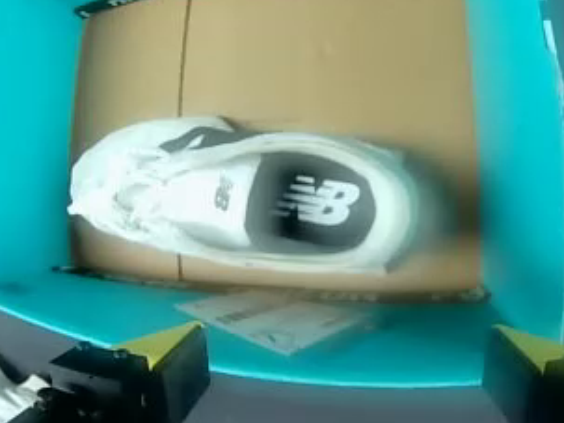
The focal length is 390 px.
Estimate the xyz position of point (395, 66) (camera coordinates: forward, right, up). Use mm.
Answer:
(284, 86, 114)

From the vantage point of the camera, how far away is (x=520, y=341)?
0.08m

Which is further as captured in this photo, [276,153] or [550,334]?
[276,153]

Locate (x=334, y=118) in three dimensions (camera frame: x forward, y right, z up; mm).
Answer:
(300, 40, 73)

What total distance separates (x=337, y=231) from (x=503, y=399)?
0.18 metres

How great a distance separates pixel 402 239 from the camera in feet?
0.76

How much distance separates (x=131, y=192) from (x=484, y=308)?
0.852 feet

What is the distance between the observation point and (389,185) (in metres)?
0.23

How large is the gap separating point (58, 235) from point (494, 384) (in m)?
0.41

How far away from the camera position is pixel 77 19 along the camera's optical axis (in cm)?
36.0

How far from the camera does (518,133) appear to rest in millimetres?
179

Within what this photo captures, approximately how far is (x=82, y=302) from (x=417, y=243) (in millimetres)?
258

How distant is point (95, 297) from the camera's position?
283mm

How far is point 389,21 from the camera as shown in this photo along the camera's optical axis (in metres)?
0.28

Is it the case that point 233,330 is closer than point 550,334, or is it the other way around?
point 550,334

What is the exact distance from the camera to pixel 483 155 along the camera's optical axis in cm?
26.2

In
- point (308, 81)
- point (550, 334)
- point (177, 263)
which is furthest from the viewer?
point (177, 263)

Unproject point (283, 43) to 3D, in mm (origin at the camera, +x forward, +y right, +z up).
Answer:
(309, -2, 140)

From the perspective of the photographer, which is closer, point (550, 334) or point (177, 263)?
point (550, 334)

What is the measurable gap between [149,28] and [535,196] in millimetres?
362

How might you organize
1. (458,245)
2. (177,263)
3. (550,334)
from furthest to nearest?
(177,263)
(458,245)
(550,334)

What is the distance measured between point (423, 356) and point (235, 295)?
0.17 m

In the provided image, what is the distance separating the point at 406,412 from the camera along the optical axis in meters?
0.30
